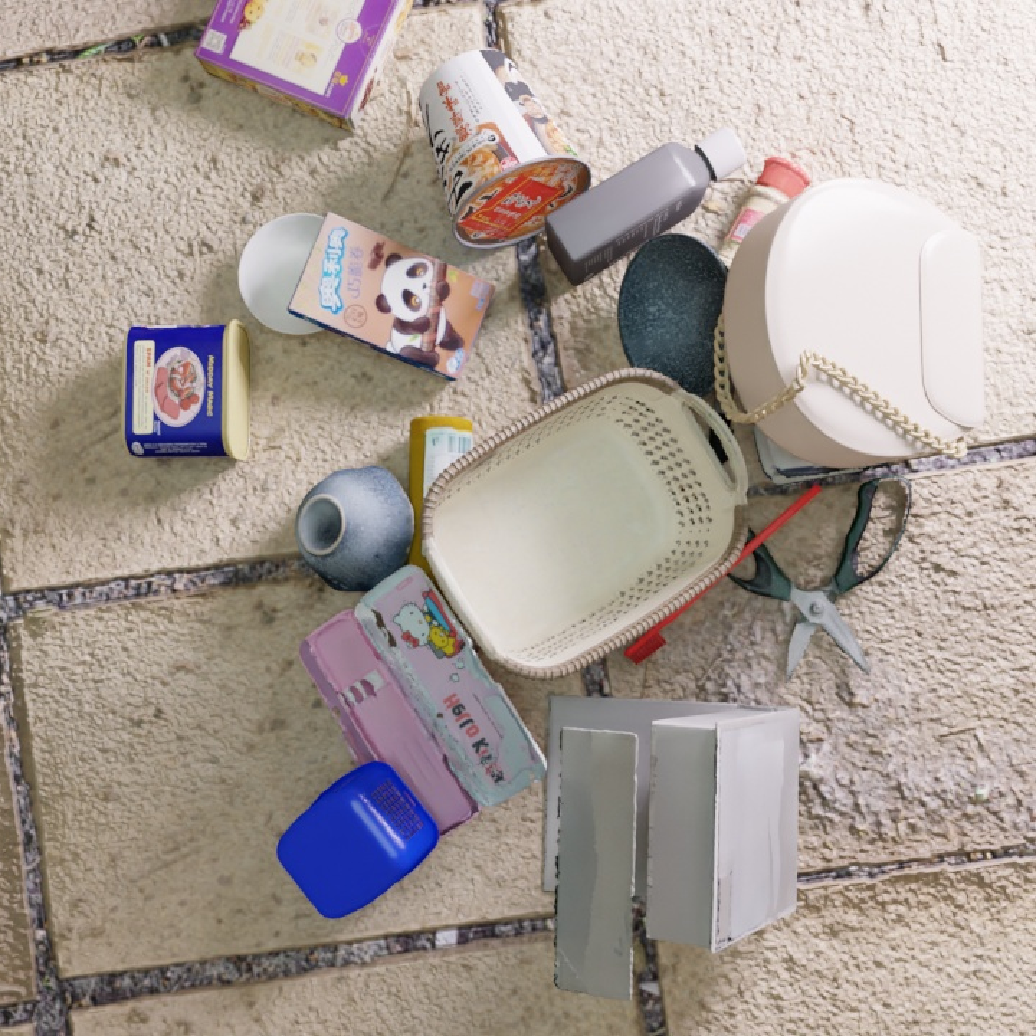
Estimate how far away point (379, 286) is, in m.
1.080
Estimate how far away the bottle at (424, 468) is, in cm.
109.3
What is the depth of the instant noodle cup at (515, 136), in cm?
108.5
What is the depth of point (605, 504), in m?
0.949
